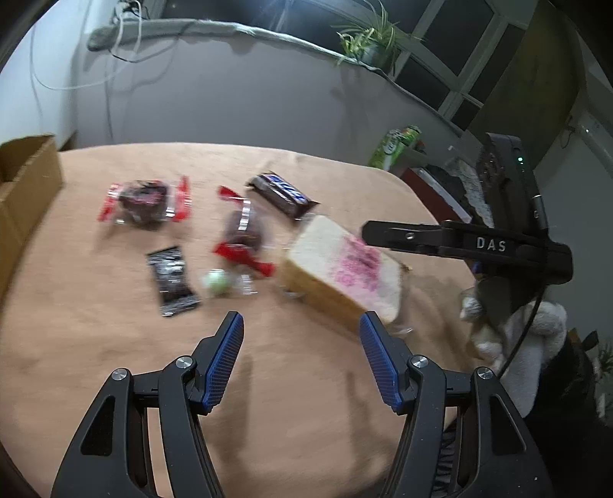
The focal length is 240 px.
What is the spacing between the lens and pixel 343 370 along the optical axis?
0.534ft

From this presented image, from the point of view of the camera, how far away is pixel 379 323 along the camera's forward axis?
4.11 inches

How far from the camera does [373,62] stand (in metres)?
0.54

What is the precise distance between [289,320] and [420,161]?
938 millimetres

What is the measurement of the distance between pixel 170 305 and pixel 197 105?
2.067 feet

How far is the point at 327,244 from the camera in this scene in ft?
0.65

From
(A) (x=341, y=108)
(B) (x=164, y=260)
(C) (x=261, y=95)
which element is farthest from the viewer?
(A) (x=341, y=108)

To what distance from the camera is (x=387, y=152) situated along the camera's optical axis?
0.82m

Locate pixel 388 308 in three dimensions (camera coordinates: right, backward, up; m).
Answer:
(0.068, -0.174, -0.042)

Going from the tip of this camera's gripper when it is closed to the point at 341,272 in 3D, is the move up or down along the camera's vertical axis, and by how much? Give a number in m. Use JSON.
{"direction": "up", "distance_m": 0.021}

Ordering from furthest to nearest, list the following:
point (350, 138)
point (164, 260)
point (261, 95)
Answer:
point (350, 138), point (261, 95), point (164, 260)

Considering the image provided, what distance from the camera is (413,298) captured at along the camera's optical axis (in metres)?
0.24

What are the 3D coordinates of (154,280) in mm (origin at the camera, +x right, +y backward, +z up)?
(-111, -152, -19)

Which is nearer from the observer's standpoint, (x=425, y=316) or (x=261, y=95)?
(x=425, y=316)

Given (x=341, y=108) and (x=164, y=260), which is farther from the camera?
(x=341, y=108)

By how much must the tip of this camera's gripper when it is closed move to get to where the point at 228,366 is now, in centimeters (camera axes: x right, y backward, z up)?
(-3.2, 3.9, -1.4)

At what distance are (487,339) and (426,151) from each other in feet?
3.44

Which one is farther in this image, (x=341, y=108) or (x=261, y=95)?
(x=341, y=108)

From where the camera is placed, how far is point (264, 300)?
0.18 metres

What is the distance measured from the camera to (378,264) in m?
0.20

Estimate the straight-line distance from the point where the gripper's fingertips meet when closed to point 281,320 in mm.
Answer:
47

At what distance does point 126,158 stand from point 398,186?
45.3 centimetres

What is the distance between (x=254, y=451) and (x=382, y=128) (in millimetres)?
973

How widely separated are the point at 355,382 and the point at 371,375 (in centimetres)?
1.7

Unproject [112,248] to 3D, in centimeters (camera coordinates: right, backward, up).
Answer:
(-15.8, -14.9, 0.6)

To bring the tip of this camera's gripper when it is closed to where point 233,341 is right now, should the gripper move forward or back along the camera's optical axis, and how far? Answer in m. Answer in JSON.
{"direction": "back", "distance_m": 0.029}

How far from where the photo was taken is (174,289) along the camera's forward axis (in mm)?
148
